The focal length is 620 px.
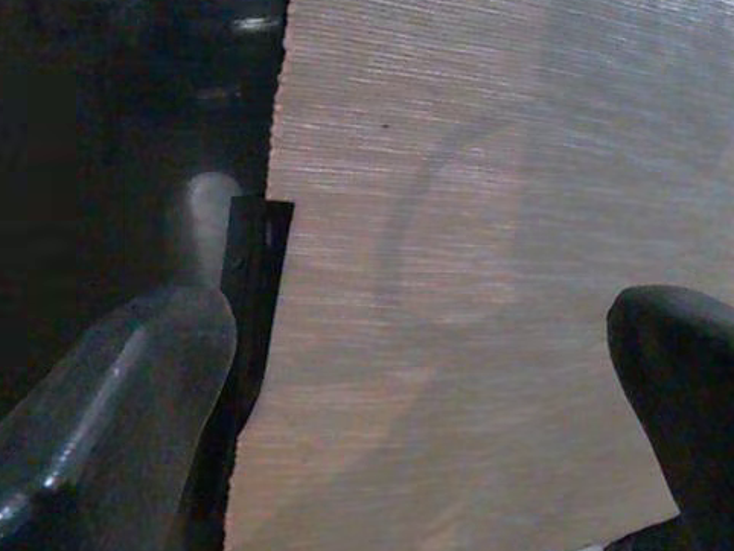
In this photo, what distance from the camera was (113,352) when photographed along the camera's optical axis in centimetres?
7.1

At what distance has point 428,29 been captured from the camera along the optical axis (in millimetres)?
177

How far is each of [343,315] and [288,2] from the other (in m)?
0.11

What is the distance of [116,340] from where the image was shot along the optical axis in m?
0.07

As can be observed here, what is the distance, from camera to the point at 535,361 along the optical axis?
276mm

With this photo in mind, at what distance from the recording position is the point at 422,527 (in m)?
0.30

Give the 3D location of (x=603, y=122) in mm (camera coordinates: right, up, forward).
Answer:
(86, 55, 220)

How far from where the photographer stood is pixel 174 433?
3.22 inches

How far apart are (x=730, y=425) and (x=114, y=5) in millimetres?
157

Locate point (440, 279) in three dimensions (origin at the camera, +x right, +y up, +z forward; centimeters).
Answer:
(2.8, -0.1, 22.8)

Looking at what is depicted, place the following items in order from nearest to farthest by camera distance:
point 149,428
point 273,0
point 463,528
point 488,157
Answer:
point 149,428
point 273,0
point 488,157
point 463,528

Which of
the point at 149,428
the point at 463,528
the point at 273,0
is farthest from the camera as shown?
the point at 463,528

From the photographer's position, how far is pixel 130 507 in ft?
0.23

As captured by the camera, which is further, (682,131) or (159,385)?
(682,131)

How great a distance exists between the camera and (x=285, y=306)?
0.21m

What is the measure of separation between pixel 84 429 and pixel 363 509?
237 millimetres

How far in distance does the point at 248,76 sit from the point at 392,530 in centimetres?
22.3

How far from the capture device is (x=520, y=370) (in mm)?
275

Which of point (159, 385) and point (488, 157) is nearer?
point (159, 385)

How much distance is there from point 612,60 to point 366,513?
8.43 inches

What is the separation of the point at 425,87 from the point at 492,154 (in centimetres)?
3.7

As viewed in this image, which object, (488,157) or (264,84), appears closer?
(264,84)

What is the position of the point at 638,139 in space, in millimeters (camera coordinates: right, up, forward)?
(104, 52, 232)
